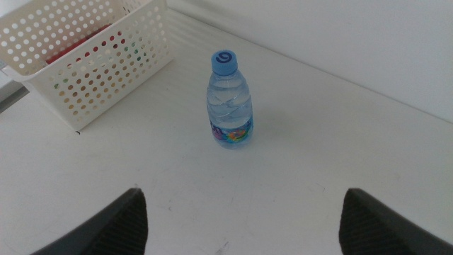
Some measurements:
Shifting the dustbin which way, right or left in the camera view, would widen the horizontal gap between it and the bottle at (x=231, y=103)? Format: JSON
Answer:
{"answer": "left"}
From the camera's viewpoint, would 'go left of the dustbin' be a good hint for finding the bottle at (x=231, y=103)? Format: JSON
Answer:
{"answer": "no"}
